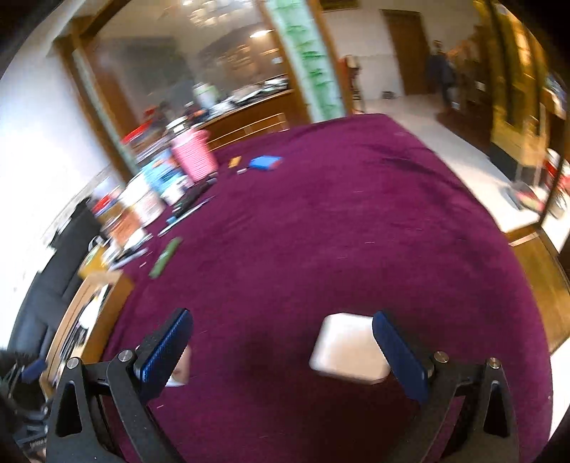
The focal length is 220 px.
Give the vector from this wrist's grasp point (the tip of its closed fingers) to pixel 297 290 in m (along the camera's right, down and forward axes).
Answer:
(0.014, 0.007, 0.081)

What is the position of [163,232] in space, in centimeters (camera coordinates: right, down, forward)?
(-24.2, -2.6, 40.2)

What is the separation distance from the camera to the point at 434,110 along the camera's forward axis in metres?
2.285

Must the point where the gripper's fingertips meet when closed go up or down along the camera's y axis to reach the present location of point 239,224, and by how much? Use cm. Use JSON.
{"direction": "up", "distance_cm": 6.8}

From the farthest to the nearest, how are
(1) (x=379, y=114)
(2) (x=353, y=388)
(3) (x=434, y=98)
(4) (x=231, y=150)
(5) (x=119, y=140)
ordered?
(3) (x=434, y=98), (5) (x=119, y=140), (4) (x=231, y=150), (1) (x=379, y=114), (2) (x=353, y=388)

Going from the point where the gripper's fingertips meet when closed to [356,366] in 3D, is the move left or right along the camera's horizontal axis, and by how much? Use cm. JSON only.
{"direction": "right", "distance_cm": 4.7}

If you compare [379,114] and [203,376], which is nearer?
[203,376]

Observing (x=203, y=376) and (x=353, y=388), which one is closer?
(x=353, y=388)

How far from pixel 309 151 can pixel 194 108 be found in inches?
43.23

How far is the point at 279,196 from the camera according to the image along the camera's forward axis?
344 millimetres

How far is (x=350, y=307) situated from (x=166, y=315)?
0.724 feet

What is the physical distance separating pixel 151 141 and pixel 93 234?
3.731 feet

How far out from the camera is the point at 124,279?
0.971 ft

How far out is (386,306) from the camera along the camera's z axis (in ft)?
0.540

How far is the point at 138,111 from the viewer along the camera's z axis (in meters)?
1.135

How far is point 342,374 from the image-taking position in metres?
0.120

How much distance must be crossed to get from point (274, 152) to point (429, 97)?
4707 mm

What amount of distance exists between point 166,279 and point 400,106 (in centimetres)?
407.9

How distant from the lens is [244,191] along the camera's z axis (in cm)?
40.1

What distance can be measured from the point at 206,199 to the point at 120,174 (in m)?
1.533

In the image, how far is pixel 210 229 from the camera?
0.350 meters

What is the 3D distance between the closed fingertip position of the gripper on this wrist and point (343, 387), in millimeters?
81

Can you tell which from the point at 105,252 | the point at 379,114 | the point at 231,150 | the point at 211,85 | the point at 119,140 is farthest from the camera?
the point at 119,140

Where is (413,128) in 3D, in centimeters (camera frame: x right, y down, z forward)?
(159.2, -141.3, 201.7)

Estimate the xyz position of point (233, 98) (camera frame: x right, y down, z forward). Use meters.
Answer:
(-0.275, -0.838, 1.019)

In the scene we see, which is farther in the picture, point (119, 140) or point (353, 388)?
point (119, 140)

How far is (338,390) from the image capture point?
0.428 ft
